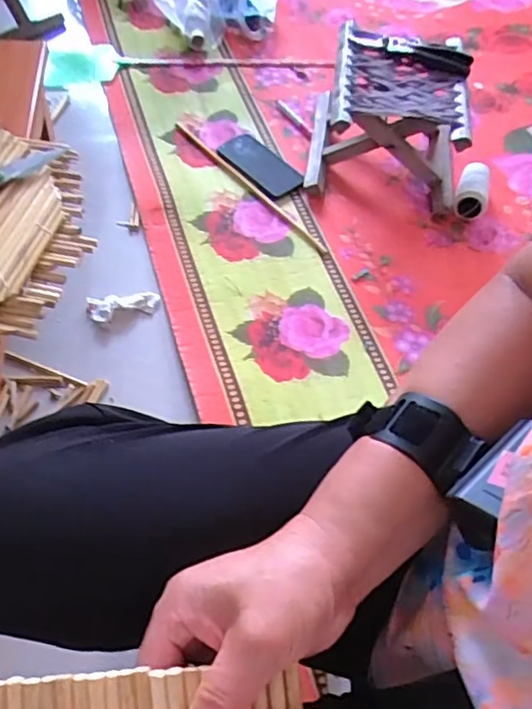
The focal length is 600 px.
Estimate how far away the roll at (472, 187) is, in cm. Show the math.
Edges: (473, 162), (469, 221)
Real size parallel to the image plane ~ 10.2 cm
Size in the image = sqrt((473 - 469)**2 + (221 - 162)**2) = 59 px
Depth = focal length * real size / size in the image = 600 * 10.2 / 59 = 103.7 cm
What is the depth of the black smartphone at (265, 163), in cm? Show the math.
Edges: (229, 140), (292, 193)
Real size parallel to the image plane ~ 14.5 cm
Size in the image = sqrt((292 - 229)**2 + (193 - 140)**2) = 82 px
Depth = focal length * real size / size in the image = 600 * 14.5 / 82 = 106.1 cm
